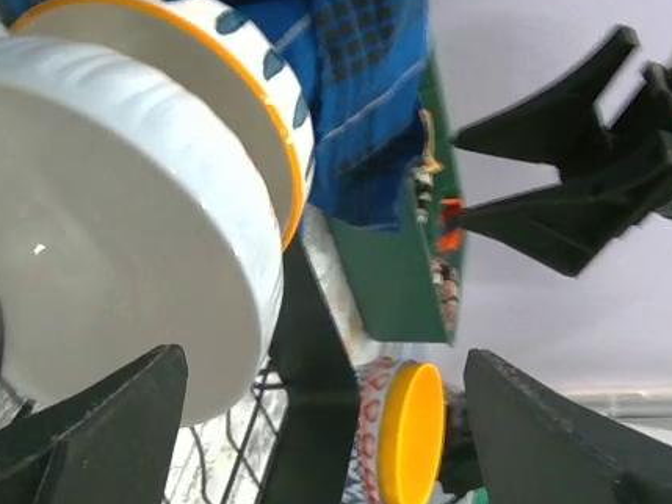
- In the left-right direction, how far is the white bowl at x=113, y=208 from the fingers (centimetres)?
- 4.6 centimetres left
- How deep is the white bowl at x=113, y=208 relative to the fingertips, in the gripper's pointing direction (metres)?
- approx. 0.017 metres
